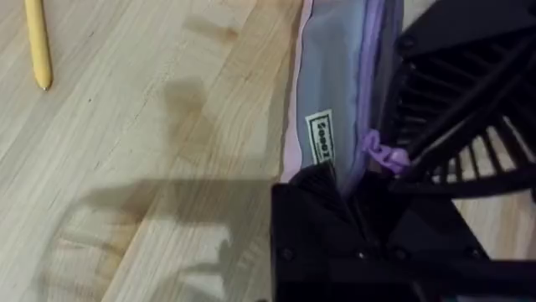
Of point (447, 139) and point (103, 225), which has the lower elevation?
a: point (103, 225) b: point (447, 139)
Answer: a
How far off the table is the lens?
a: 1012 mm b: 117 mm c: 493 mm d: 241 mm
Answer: d
